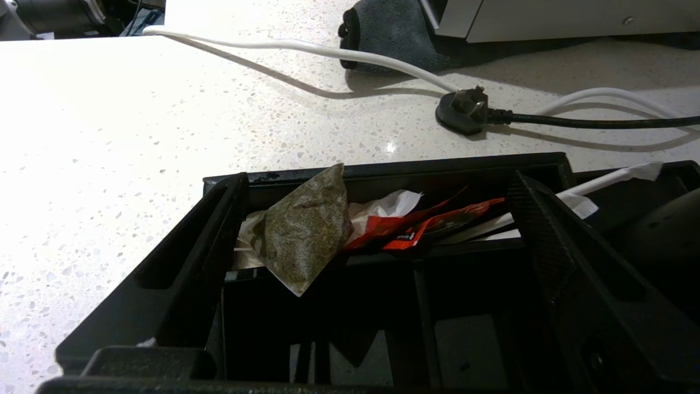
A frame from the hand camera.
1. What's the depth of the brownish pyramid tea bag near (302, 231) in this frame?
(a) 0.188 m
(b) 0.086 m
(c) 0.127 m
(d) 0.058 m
(c)
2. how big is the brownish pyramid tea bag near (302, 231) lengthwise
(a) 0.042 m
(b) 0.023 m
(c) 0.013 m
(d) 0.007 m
(a)
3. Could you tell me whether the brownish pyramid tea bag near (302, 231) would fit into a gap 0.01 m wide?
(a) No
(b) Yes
(a)
